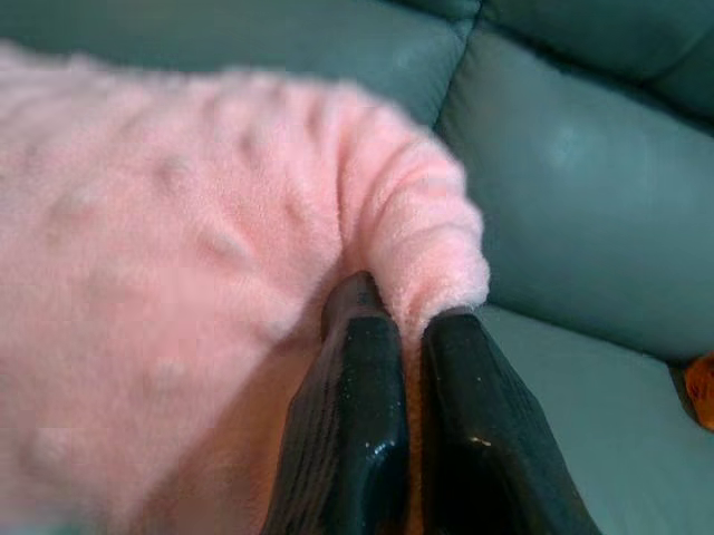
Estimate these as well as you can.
How far apart are the point at 444,361 and the point at 137,436 in real space, point to point, in cm? Roughly is fine.
Answer:
Approx. 5 cm
depth of the point at 444,361
Give it in cm. Roughly is fine.
Answer:
Approx. 7 cm
What's the distance between the point at 58,464 and the point at 277,332, in cm? Roughly is fine.
Answer:
Approx. 4 cm
